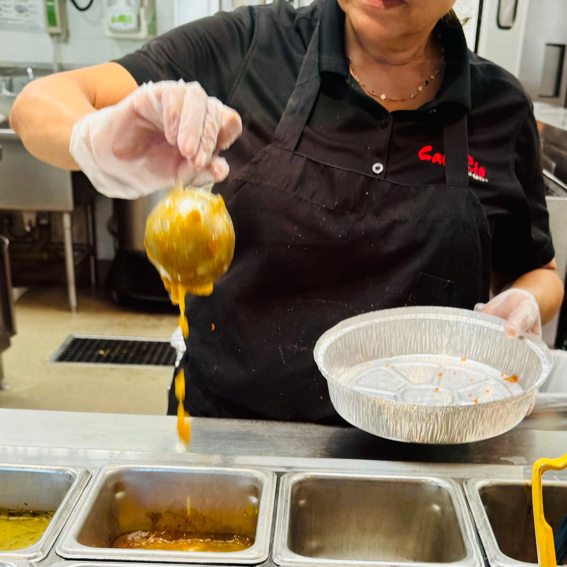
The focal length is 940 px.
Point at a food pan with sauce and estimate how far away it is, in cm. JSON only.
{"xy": [172, 516], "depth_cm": 84.5}
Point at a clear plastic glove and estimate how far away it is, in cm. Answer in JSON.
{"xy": [156, 140], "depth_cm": 87.6}
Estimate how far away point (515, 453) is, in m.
0.87
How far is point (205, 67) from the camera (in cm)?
98.4
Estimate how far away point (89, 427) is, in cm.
89.0
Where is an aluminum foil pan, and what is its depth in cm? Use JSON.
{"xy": [431, 373], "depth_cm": 94.0}
